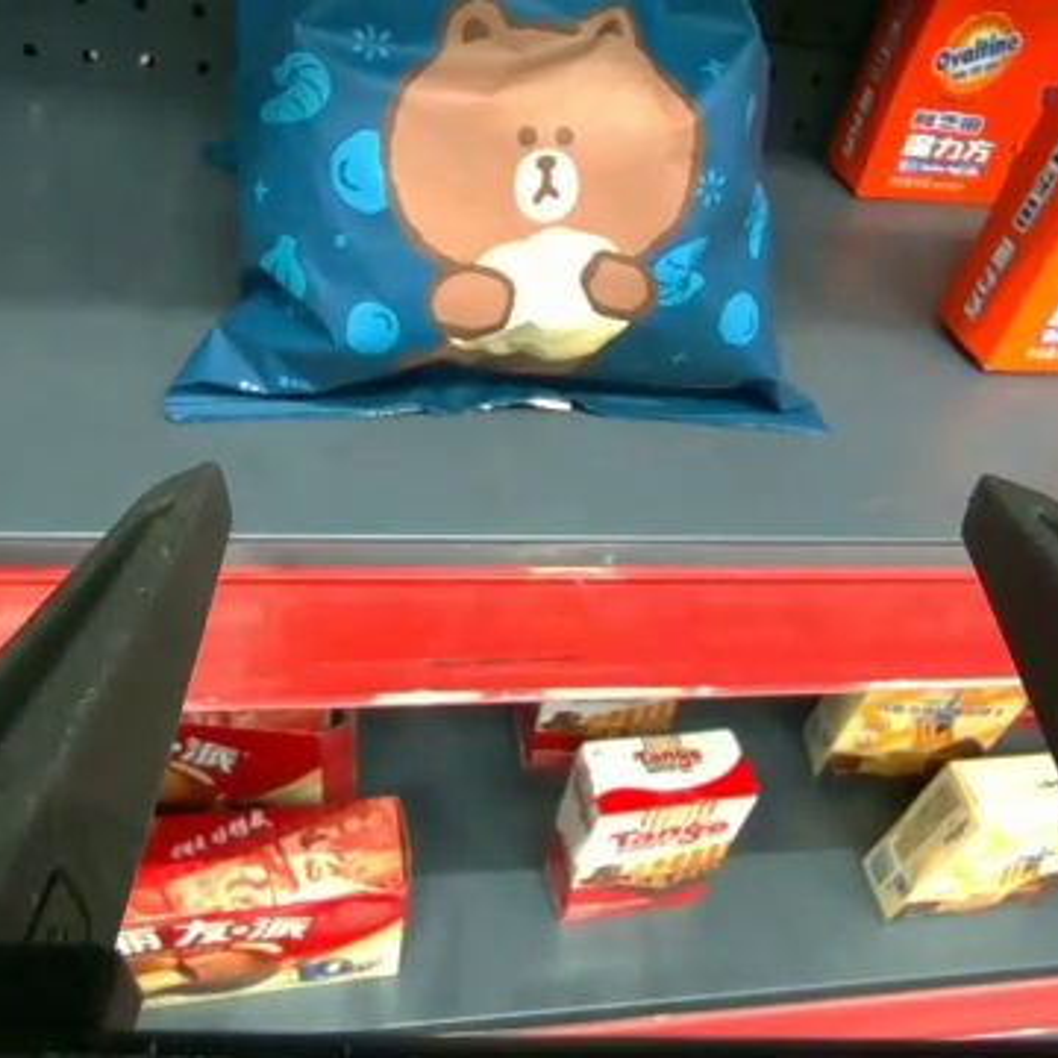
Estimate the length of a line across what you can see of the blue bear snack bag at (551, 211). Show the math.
Real size ≈ 16.8 cm
Edges: (241, 209), (767, 214)
Size in the image = √((767 − 241)² + (214 − 209)²) = 526 px
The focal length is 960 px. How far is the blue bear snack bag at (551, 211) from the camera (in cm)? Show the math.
Depth = focal length × real size ÷ size in the image = 960 × 16.8 ÷ 526 = 30.7 cm
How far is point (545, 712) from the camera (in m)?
0.673
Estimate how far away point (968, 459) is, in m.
0.347
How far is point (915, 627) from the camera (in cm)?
31.0
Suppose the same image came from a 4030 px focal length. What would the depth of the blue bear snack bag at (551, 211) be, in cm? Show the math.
Depth = focal length × real size ÷ size in the image = 4030 × 16.8 ÷ 526 = 128.7 cm
